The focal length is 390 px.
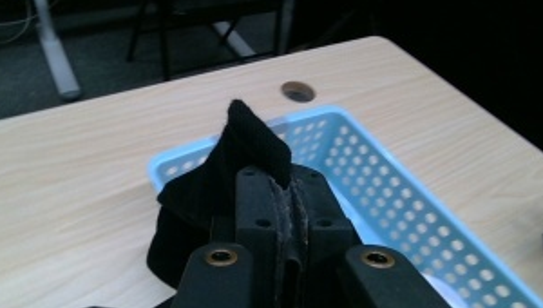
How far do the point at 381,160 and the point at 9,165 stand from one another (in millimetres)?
375

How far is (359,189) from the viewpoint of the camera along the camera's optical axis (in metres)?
0.411

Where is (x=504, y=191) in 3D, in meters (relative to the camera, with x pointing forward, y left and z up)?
(0.502, -0.286, -0.047)

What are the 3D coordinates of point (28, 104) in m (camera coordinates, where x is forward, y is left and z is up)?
(1.325, 0.858, 0.177)

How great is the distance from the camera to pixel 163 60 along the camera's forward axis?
4.080ft

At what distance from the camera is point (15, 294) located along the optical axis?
29.9 centimetres

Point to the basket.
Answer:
(390,205)

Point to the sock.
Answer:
[210, 200]

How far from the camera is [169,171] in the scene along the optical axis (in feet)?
1.079

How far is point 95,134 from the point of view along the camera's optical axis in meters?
0.439

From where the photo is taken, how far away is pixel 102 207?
37.3 cm

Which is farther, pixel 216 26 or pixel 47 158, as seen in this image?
pixel 216 26

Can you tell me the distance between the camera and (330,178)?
0.445 m

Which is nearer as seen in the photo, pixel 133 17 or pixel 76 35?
pixel 76 35

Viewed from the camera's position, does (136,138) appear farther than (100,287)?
Yes

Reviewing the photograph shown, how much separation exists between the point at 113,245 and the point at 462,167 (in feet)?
1.410

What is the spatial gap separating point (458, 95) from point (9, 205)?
0.629 meters

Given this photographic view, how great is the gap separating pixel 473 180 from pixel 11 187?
0.527m

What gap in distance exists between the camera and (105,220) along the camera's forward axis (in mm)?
364
